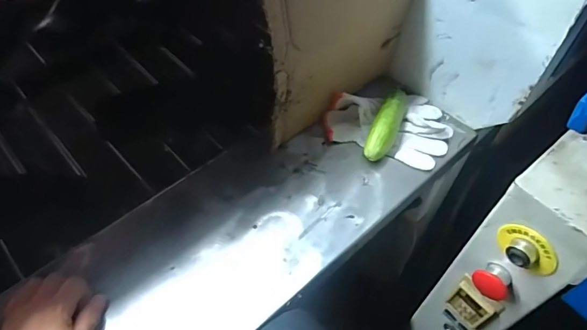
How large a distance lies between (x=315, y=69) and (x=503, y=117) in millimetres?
286

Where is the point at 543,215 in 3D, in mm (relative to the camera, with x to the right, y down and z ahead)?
(229, 47, 393)

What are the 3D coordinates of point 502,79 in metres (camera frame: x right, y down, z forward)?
(0.286, -0.117, 0.587)

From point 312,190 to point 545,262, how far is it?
0.286m

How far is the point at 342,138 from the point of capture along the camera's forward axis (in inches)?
25.42

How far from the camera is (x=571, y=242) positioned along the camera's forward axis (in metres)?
0.386

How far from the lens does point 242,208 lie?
56.7 centimetres

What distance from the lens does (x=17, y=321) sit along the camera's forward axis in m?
0.440

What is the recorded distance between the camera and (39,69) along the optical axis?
801 millimetres

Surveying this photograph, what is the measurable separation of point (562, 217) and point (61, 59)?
0.852 meters

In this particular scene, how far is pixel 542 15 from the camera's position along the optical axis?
503mm

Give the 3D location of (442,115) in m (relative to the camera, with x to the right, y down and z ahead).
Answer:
(0.237, -0.078, 0.683)

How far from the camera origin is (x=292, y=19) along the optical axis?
1.578ft

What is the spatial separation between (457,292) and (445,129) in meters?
0.245

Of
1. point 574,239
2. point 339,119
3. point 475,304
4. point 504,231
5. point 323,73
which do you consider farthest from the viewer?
point 339,119

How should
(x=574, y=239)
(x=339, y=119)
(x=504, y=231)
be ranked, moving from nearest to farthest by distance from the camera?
(x=574, y=239) < (x=504, y=231) < (x=339, y=119)

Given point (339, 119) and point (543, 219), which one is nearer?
point (543, 219)

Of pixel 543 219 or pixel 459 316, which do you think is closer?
pixel 543 219

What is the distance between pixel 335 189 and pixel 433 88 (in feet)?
0.808

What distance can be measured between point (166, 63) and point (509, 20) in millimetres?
576

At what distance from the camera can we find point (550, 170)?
0.408m

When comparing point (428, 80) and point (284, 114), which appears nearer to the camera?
point (284, 114)

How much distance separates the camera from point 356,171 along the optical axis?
61.8cm
